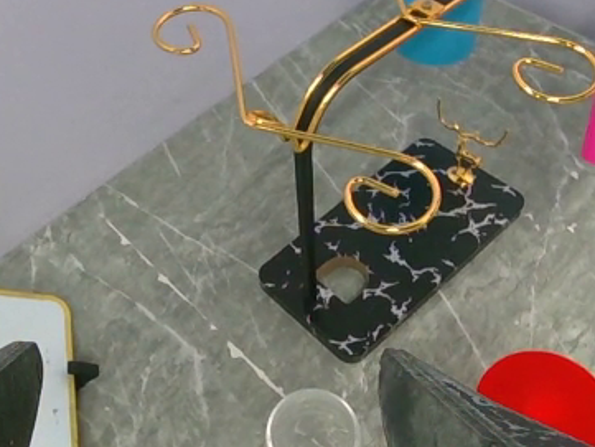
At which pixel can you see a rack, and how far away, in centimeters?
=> [333, 73], 44.6 centimetres
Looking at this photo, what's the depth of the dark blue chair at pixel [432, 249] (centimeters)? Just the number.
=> not found
